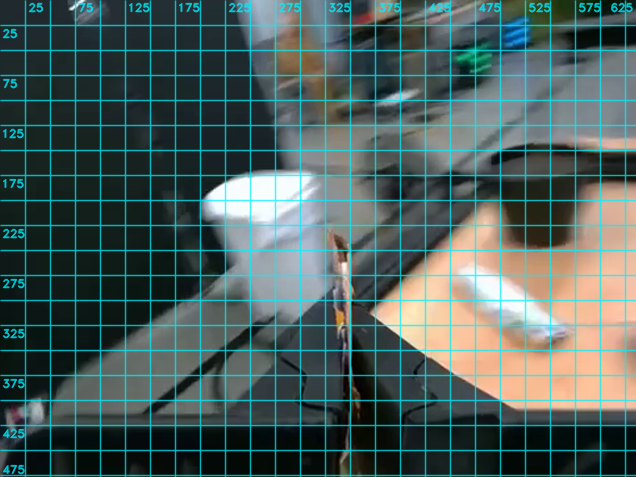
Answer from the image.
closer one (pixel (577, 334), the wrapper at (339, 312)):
the wrapper at (339, 312)
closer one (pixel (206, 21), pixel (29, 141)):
pixel (29, 141)
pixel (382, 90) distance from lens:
4.61m
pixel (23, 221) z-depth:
1.62m
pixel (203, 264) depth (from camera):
2.21m
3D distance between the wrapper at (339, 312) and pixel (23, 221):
1.92m
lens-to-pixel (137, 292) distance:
2.02m
